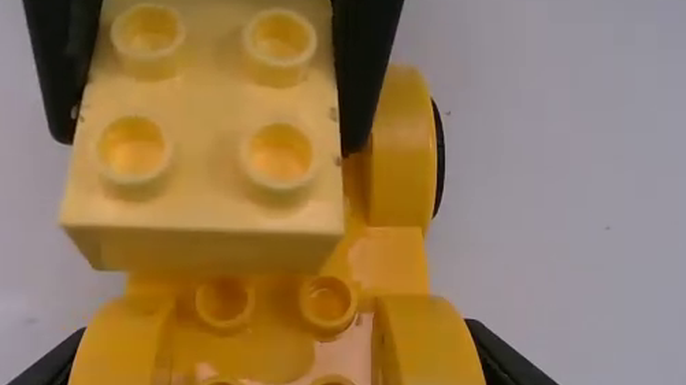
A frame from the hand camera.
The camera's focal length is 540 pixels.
If this photo were rotated 90 degrees clockwise, would the pale yellow plastic block at pixel column 214, row 99 end up nearer the top or bottom? -> Top
Along the camera's left-right direction, which way would the pale yellow plastic block at pixel column 214, row 99 have to move to get closer to the dark wheel at pixel column 440, row 160: left or right? -> Right
With only the camera's flash as light, would the dark wheel at pixel column 440, row 160 receive more flash light than the pale yellow plastic block at pixel column 214, row 99? -> No
